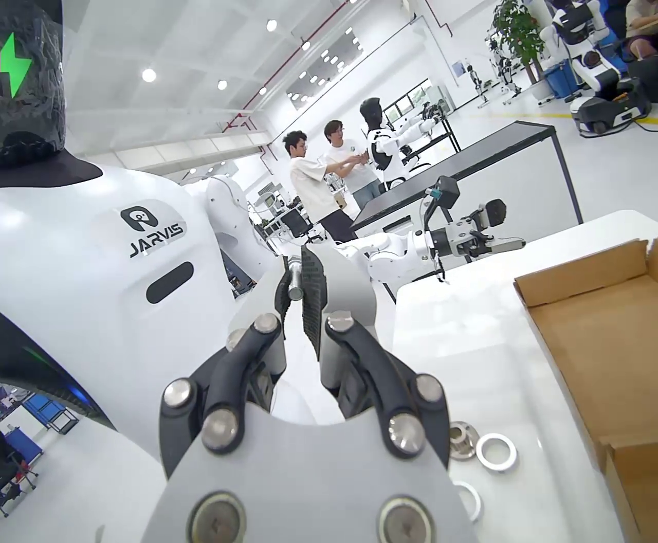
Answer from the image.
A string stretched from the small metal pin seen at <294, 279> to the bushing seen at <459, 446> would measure 0.396 m.
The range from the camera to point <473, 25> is 4.385 m.
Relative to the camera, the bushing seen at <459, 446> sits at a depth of 0.335 m.
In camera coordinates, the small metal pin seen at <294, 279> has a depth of 0.121 m.
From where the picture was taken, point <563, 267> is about 0.417 m away.
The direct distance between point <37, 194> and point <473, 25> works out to 7.111 m.
